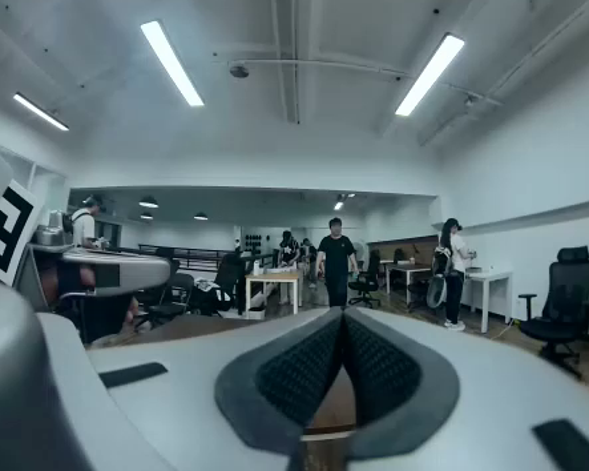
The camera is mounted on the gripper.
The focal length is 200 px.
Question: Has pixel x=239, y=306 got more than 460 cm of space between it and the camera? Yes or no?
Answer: No

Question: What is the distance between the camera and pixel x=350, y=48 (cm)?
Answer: I'd estimate 164.6 cm.

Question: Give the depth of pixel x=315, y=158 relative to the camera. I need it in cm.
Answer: Looks like 317.3 cm.

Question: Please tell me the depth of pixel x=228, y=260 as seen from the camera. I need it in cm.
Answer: Depth: 310.9 cm.

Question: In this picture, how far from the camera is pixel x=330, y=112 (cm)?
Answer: 291.5 cm.

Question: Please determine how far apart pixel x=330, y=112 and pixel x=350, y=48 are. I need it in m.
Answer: Estimated: 1.271 m.

